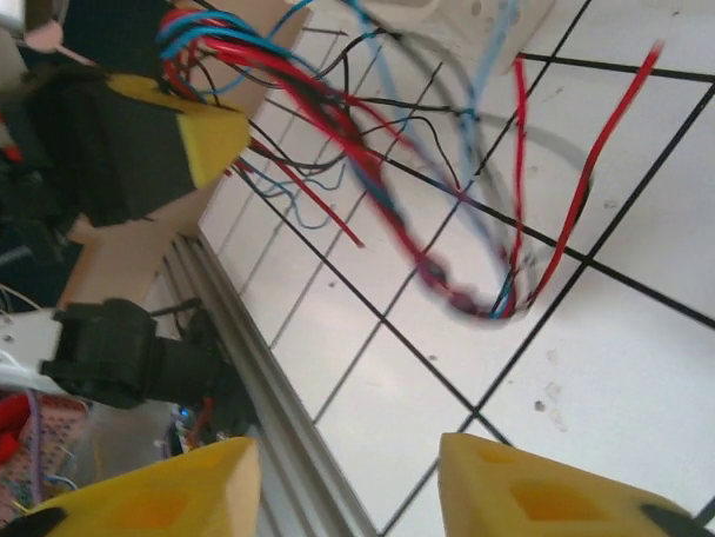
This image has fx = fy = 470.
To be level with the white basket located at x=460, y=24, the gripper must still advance 10 inches.
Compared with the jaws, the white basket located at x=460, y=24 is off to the right.
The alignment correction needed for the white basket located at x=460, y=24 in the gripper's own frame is 3 inches right and 4 inches up.
